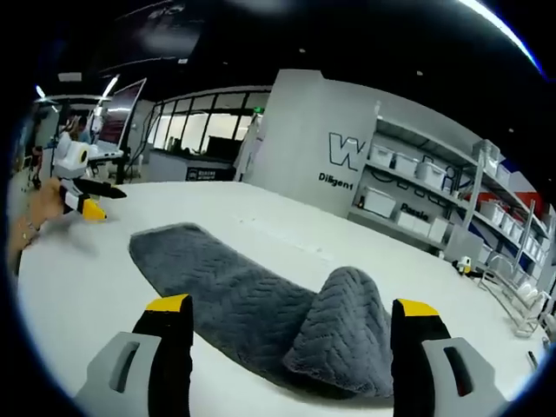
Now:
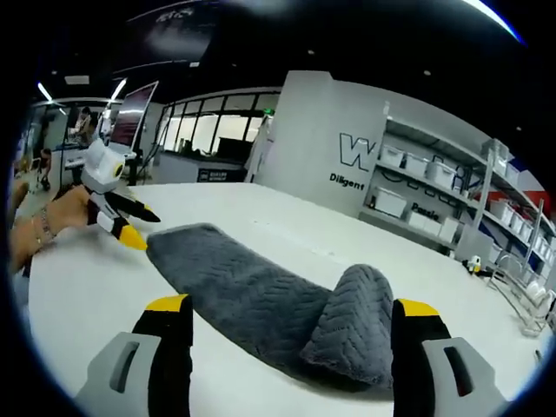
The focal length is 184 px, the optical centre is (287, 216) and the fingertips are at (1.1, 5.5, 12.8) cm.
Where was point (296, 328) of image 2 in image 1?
[279, 333]
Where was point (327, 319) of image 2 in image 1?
[310, 325]
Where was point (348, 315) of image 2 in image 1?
[332, 322]
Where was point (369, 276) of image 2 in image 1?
[356, 279]
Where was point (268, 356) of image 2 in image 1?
[249, 362]
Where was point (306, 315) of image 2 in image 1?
[289, 320]
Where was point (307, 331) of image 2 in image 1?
[290, 336]
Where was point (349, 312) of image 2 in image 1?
[333, 318]
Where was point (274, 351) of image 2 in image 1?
[256, 357]
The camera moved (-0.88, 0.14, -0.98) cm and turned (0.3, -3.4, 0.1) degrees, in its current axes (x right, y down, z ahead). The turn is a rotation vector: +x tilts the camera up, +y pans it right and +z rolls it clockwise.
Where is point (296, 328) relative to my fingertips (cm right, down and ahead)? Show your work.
Same point in image 1: (279, 333)
Lens distortion: too large to triangulate
Estimated depth ≈ 18.3 cm
Right of the camera ≈ 1.0 cm
Down from the camera ≈ 12.9 cm
From the fingertips = (right, down, depth) - fingertips = (1.0, 12.9, 18.3) - (1.1, 5.5, 12.8) = (-0.1, 7.4, 5.5) cm
Would closing now pinch that exact spot? no
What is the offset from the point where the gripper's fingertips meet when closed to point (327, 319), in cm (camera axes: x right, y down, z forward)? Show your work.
Same point in image 1: (310, 325)
Lens distortion: too large to triangulate
Estimated depth ≈ 16.5 cm
Right of the camera ≈ 4.0 cm
Down from the camera ≈ 10.5 cm
From the fingertips = (right, down, depth) - fingertips = (4.0, 10.5, 16.5) - (1.1, 5.5, 12.8) = (2.9, 5.0, 3.7) cm
Would closing now pinch that exact spot? no
